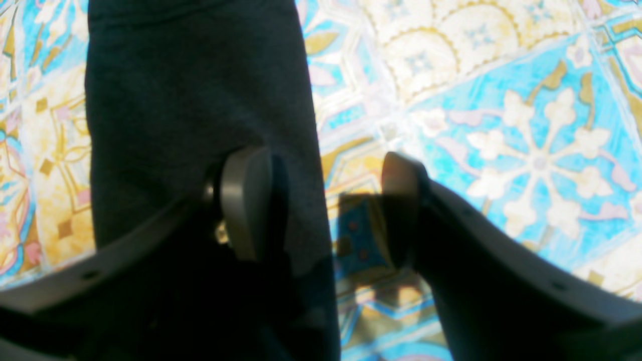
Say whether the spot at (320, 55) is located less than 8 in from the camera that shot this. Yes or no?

Yes.

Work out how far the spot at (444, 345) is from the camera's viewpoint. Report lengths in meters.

Around 0.109 m.

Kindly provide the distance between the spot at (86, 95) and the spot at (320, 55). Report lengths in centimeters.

Estimated: 11.3 cm.

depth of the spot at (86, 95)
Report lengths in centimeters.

Roughly 13.0 cm.

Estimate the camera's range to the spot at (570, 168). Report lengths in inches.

The spot at (570, 168) sits about 4.4 in away.

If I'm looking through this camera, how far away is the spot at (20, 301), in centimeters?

Close to 4.5 cm.

